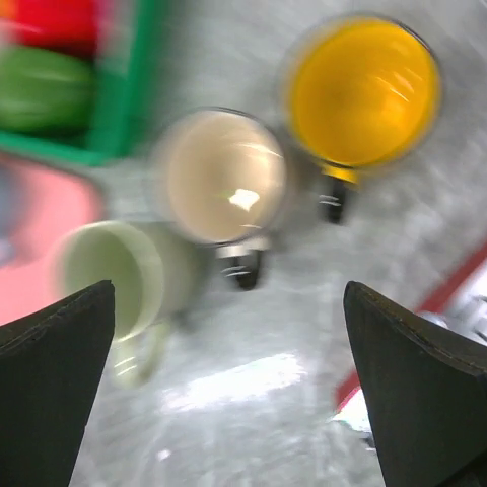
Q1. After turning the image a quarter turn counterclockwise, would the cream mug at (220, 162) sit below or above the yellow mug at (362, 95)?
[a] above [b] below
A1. b

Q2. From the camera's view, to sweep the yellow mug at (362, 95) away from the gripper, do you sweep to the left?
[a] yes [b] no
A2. b

